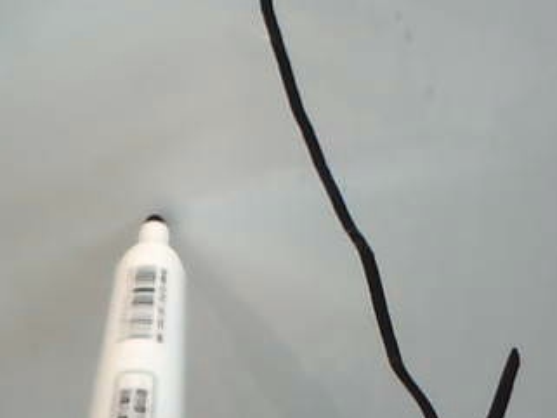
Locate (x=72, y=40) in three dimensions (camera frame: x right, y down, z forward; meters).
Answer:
(-0.049, -0.040, 0.184)

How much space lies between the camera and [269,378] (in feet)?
0.614

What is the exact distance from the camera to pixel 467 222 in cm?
13.9

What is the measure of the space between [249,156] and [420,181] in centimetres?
3.9

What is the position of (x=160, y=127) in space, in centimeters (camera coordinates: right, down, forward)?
(-2.7, -1.9, 17.7)

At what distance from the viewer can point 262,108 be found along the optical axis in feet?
0.518

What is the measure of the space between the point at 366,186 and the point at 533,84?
0.037 m

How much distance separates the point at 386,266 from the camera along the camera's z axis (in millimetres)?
154

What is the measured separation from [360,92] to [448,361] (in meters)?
0.053

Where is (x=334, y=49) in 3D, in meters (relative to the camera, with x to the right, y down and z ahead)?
(0.010, -0.029, 0.142)

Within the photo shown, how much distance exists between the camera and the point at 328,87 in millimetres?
146

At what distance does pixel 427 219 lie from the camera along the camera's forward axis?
0.144m

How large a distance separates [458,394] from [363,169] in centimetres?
4.7

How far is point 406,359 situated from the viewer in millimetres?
160

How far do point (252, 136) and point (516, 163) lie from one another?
0.054m

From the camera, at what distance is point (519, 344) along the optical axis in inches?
5.65

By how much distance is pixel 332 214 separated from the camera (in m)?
0.158
